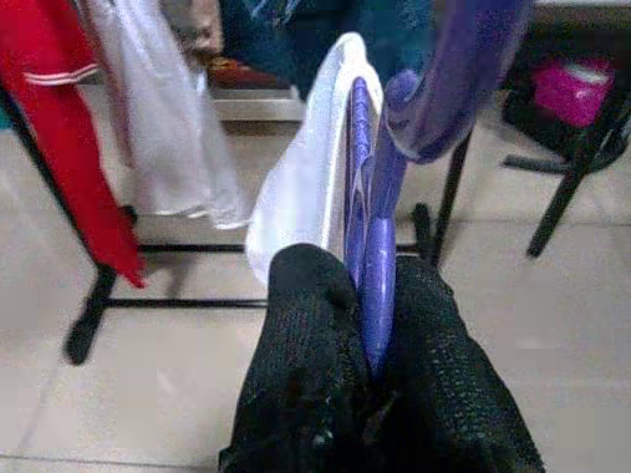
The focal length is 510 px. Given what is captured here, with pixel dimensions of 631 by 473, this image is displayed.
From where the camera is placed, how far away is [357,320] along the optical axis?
0.232 feet

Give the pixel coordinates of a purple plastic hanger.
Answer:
(376, 230)

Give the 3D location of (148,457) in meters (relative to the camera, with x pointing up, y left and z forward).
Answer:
(-0.340, 0.256, 0.783)

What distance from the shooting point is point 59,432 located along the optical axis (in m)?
0.812

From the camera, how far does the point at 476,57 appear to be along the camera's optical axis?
62 mm

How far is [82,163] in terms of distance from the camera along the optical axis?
60.4 centimetres

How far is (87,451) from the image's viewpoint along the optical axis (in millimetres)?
793

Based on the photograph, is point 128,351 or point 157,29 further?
point 128,351

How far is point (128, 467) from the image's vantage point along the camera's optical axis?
2.554 ft

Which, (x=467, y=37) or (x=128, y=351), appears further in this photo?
(x=128, y=351)

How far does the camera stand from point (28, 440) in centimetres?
80.8

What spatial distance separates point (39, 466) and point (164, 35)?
0.674m

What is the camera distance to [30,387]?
859mm

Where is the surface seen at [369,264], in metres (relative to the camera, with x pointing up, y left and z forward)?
(-0.004, -0.008, 0.075)

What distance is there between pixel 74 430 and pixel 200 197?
1.426ft

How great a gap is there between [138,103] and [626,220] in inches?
39.13

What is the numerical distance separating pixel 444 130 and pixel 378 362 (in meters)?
0.031
